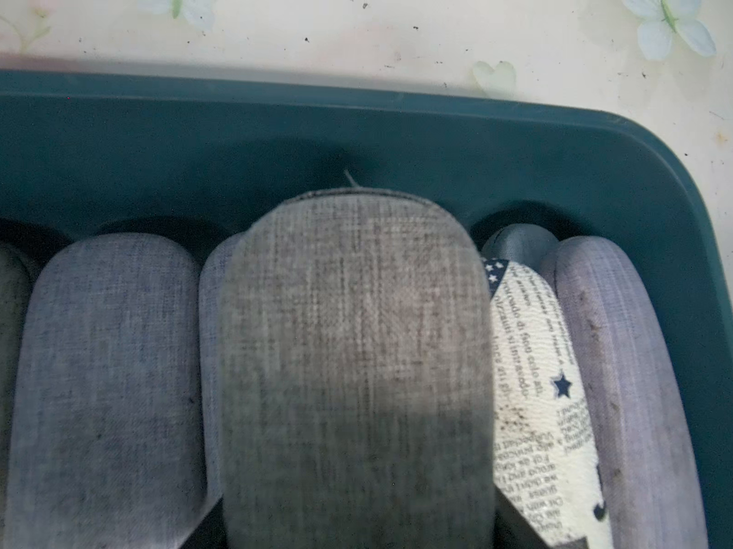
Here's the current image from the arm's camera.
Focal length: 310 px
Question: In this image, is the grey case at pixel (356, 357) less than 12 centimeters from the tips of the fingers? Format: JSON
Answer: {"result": true}

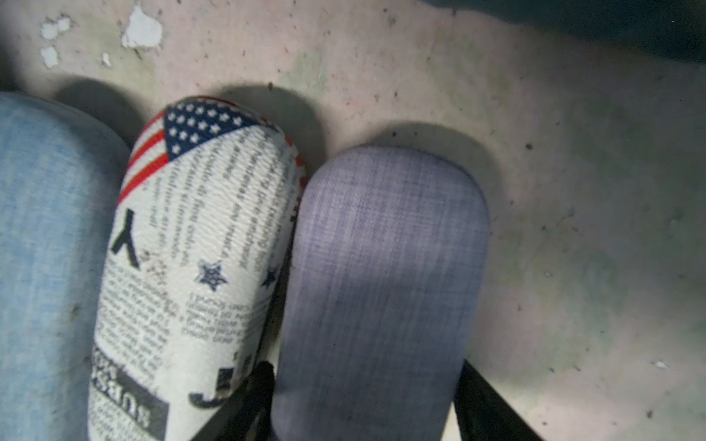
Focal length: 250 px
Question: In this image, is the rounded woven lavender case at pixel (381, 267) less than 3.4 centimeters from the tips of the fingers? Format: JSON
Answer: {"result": false}

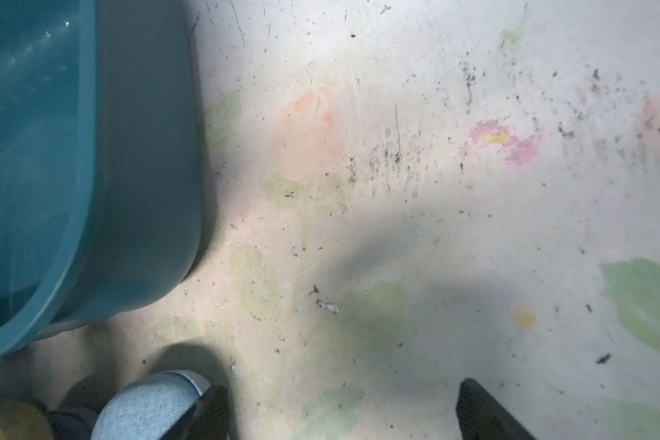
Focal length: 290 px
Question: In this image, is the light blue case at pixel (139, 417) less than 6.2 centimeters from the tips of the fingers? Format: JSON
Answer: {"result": false}

